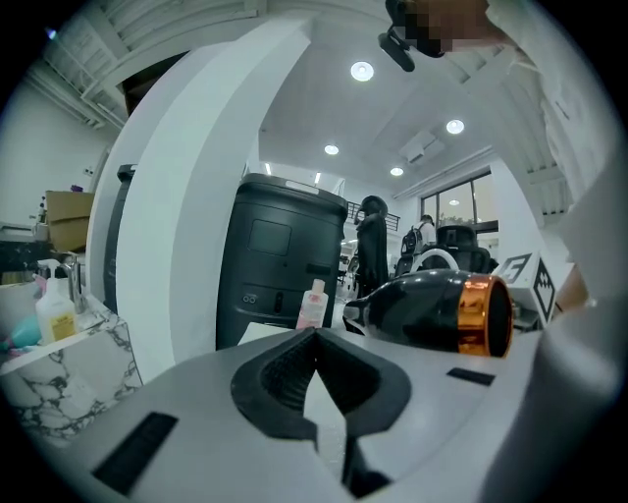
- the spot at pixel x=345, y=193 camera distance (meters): 6.1
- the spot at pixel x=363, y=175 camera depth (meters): 5.8
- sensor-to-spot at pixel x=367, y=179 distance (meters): 6.0
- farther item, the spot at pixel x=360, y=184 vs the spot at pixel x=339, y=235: spot at pixel x=360, y=184
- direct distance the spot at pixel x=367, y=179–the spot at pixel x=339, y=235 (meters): 6.6
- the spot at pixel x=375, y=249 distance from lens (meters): 0.7
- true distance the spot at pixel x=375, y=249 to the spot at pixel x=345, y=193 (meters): 6.0
